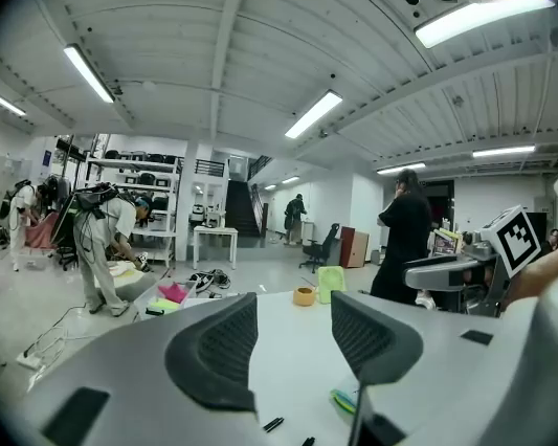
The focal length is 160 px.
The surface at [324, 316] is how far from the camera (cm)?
53.7 cm
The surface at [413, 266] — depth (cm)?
18.4 cm
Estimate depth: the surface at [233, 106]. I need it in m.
2.219 m
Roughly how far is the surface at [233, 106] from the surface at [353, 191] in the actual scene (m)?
3.147 m
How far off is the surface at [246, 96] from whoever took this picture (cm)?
196.8 cm
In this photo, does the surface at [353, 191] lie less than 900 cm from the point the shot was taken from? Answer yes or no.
yes
